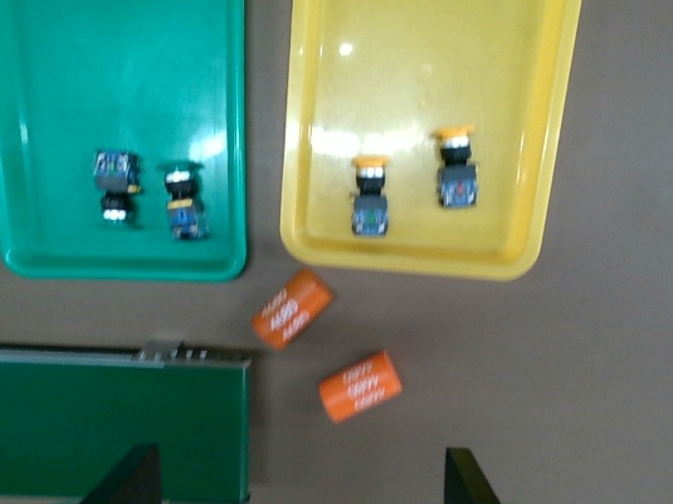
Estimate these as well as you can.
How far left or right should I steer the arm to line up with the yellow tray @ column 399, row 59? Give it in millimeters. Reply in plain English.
The lateral move that lines the hand up with the yellow tray @ column 399, row 59 is 74 millimeters to the right.
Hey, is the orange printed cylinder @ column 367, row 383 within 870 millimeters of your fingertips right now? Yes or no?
Yes
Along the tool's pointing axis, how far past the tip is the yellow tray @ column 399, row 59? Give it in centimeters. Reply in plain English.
Along the gripper's pointing direction, the yellow tray @ column 399, row 59 lies ahead of the fingertips by 34.4 centimeters.
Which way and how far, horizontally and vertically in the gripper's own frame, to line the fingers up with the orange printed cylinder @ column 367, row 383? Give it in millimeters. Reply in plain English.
The in-plane displacement from the gripper axis to the orange printed cylinder @ column 367, row 383 amounts to 44 millimeters to the right and 87 millimeters down.
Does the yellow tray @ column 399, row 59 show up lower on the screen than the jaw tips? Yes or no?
No.
